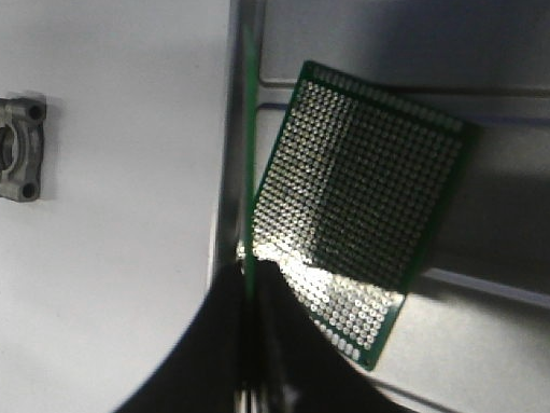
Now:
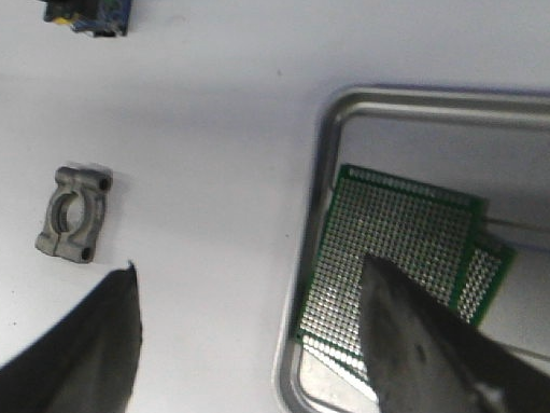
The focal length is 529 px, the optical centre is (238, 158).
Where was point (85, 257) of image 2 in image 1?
[28, 194]
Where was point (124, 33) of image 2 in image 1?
out of view
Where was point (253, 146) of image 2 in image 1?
[175, 42]
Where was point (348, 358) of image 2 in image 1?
hidden
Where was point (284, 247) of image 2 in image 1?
[217, 160]
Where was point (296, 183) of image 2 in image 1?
[223, 81]
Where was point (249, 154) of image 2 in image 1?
[172, 54]
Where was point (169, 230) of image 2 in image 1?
[104, 155]
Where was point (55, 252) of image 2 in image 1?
out of view
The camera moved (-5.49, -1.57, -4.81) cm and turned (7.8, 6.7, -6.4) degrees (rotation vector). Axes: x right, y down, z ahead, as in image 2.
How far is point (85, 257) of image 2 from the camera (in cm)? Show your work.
In image 1: (28, 194)
Lens distortion: small
Without the rotation = (28, 194) rotated by (-7.8, -6.7, 6.4) degrees = (-59, 242)
Shift in x = -59 - 85 = -144 px
Pixels from centre = -59 - 238 = -297 px
Depth = (focal length × move right - pixels from centre × move ahead) / shift = (529 × (-5.49) - (-297) × (-4.81)) / (-144) = (-2904.21 - 1428.57) / (-144) = -4332.78 / (-144) = 30.1 cm
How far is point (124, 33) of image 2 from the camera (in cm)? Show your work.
In image 1: out of view, so can't triangulate
Estimated depth ≈ 32.6 cm
